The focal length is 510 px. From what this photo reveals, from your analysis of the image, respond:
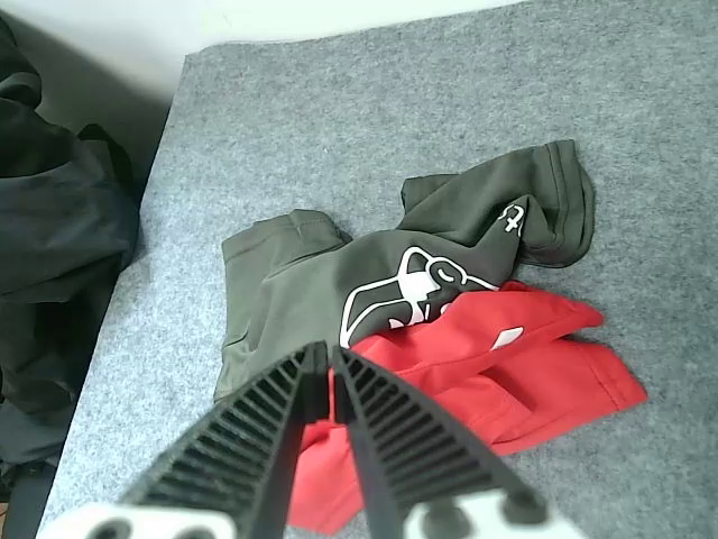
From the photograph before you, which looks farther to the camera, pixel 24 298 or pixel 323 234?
pixel 24 298

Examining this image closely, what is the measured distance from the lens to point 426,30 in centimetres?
45.7

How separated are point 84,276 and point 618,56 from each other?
1.587 feet

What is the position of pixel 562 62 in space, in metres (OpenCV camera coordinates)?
(0.161, -0.163, 0.397)

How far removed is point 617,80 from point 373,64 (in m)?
0.206

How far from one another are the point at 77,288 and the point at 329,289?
0.282 meters

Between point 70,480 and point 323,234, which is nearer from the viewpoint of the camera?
point 323,234

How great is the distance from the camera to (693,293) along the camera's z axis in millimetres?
312

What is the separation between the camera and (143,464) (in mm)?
417

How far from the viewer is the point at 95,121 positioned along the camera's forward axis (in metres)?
0.731

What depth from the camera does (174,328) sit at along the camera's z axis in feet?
1.479

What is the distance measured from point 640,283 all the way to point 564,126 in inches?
5.12

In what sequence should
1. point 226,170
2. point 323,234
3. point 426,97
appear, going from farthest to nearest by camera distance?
point 226,170
point 426,97
point 323,234

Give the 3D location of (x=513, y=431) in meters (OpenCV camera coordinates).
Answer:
(0.095, 0.098, 0.309)

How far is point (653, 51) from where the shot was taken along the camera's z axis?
37.3cm

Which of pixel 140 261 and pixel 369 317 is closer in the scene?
pixel 369 317

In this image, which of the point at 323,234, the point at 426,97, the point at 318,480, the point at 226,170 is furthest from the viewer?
the point at 226,170

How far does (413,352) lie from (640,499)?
0.154 metres

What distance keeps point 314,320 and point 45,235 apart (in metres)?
0.273

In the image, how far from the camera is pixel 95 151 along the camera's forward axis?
0.699 m

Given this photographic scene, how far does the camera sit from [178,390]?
1.402ft

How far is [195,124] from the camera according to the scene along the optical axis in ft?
1.726

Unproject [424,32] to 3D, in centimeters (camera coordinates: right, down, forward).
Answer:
(6.1, -21.5, 45.7)
